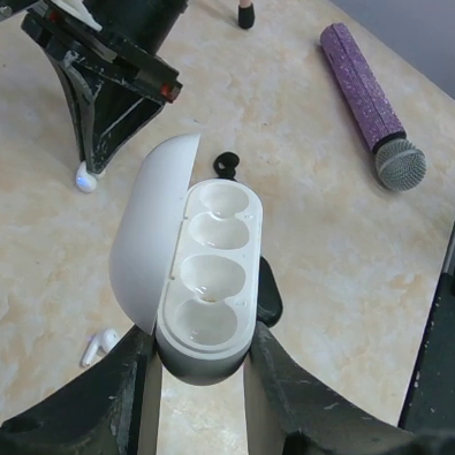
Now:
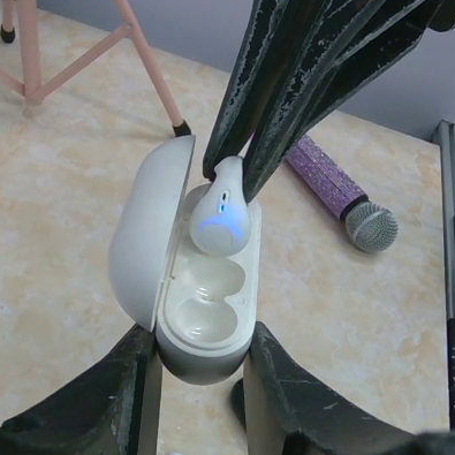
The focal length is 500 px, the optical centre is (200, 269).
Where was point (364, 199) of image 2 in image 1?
[401, 136]
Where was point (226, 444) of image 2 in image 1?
hidden
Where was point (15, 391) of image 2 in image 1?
[25, 192]
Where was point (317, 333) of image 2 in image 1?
[321, 241]
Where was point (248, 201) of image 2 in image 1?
moved
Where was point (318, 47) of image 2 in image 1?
moved
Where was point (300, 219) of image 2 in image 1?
[334, 137]
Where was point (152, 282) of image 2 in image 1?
moved
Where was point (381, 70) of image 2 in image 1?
moved
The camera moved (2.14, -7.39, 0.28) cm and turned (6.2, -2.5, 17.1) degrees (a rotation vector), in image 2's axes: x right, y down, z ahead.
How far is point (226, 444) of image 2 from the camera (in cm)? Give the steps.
Same point in image 1: hidden, so can't triangulate
Depth by eye: about 39.6 cm
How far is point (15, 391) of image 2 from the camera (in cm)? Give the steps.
Same point in image 1: (25, 192)
Lens distortion: small
With the camera's turn undone = (25, 192) rotated by (-6.2, 2.5, -17.1) degrees = (43, 297)
Parallax in y = 297 - 391 = -94 px
Pixels from centre = 297 - 269 = 28 px
Depth = (focal length * move down - pixels from centre * move ahead) / parallax = (500 * (-7.39) - 28 * 0.28) / (-94) = (-3695 - 7.84) / (-94) = -3702.84 / (-94) = 39.4 cm
